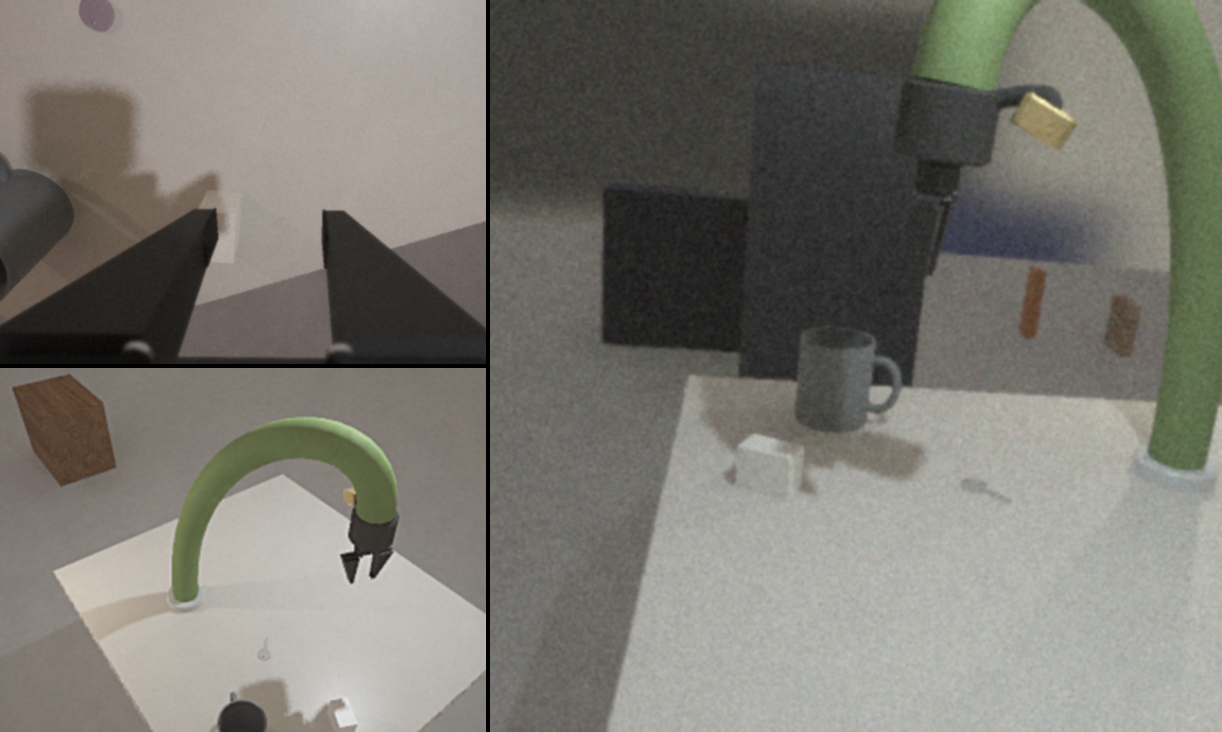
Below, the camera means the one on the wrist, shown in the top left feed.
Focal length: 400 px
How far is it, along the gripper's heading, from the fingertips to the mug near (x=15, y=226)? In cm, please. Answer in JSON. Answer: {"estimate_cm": 17.4}
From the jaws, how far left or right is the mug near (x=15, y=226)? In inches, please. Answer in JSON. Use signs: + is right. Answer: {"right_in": -8.9}
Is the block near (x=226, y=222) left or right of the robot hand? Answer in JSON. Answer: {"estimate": "left"}
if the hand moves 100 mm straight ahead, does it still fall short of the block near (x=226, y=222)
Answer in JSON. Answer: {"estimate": true}
